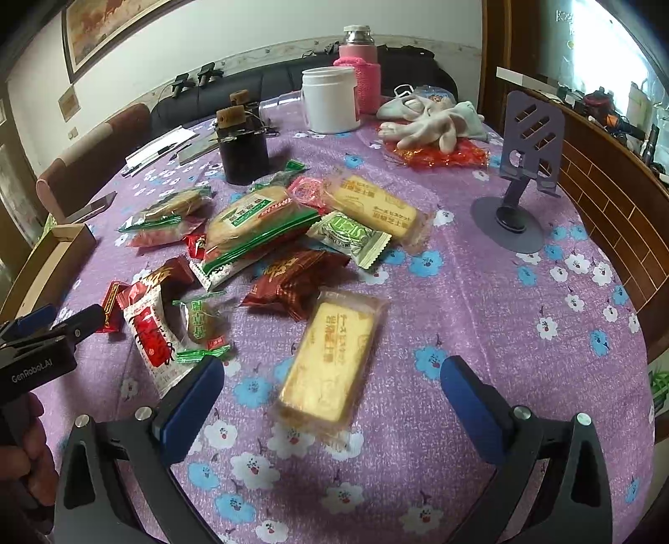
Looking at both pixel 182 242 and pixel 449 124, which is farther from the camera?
pixel 449 124

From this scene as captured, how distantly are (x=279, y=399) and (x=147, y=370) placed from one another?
0.108 meters

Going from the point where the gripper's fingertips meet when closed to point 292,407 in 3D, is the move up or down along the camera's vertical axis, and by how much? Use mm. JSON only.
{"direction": "down", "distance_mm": 28}

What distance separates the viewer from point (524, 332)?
0.134 m

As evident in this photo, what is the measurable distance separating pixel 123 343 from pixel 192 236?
11.2cm

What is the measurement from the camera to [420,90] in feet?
2.765

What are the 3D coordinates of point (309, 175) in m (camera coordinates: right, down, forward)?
(-0.027, -0.115, 0.261)

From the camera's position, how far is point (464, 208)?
0.700 feet

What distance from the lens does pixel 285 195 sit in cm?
18.1

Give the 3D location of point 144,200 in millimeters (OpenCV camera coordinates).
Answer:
(-292, -125, 302)

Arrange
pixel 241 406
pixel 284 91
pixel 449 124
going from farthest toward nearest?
pixel 284 91 > pixel 449 124 > pixel 241 406

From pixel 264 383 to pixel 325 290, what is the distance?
6.7 centimetres

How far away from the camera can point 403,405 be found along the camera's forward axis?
0.120m

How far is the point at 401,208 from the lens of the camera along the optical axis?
0.191 m

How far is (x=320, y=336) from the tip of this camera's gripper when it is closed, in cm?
1.4

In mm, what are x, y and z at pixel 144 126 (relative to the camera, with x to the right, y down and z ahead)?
(-1321, -1072, 1164)

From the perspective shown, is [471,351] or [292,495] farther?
[471,351]

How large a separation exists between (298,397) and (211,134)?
1.748ft

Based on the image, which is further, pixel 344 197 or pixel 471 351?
pixel 344 197

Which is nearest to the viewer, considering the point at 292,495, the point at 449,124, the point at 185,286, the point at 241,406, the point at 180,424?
the point at 180,424

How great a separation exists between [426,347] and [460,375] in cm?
5.3

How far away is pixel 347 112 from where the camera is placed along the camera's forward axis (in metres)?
0.327

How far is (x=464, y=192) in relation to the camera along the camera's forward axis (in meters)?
0.227

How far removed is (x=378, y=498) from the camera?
9.0 cm

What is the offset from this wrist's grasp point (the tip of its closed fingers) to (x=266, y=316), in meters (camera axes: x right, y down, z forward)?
(-0.045, -0.014, 0.033)

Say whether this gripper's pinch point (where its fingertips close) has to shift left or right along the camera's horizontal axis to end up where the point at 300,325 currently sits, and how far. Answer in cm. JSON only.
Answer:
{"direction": "left", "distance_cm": 2.2}

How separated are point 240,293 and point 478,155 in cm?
28.6
